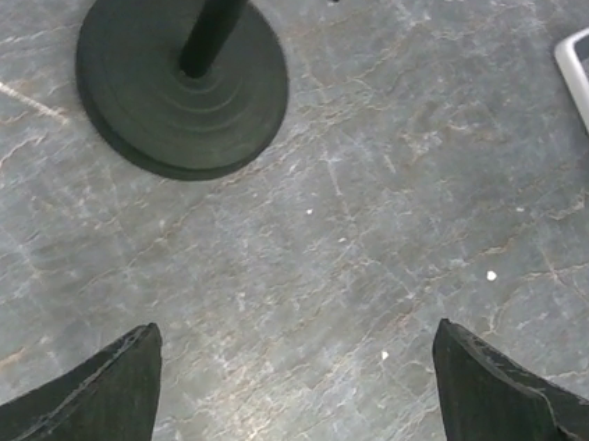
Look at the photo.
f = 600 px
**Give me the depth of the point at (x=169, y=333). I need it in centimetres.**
About 30.8 centimetres from the camera.

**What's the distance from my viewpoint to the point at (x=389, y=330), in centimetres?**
About 35.7 centimetres.

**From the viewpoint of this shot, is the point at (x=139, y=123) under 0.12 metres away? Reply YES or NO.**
NO

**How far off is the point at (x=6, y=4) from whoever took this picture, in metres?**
0.308 metres from the camera.

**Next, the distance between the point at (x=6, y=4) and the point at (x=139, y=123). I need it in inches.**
About 3.5 inches apart.

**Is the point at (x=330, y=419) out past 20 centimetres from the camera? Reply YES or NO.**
YES

